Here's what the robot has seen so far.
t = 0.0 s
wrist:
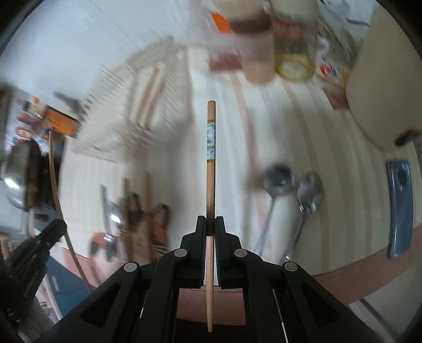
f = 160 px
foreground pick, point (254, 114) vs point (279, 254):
point (279, 254)
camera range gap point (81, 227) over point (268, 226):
5.0 inches
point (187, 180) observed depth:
9.8 inches
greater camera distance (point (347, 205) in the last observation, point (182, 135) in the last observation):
point (182, 135) in the last observation
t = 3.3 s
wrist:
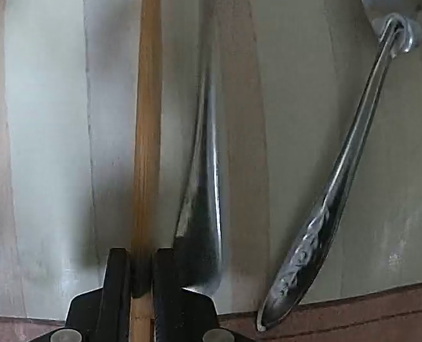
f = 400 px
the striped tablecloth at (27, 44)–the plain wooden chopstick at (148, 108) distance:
2.0 inches
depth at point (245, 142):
5.4 inches
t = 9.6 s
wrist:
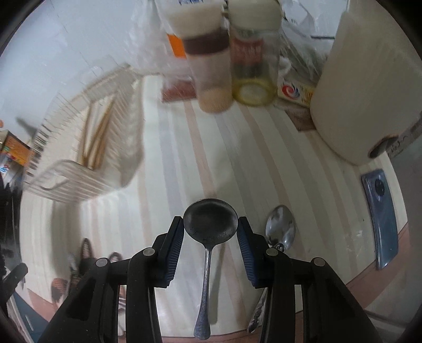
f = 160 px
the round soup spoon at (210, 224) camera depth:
4.1 inches
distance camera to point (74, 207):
8.4 inches
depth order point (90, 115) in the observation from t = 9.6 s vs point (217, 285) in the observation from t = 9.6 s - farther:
point (90, 115) in the observation from t = 9.6 s
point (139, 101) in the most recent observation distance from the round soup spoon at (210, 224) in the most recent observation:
11.0 inches
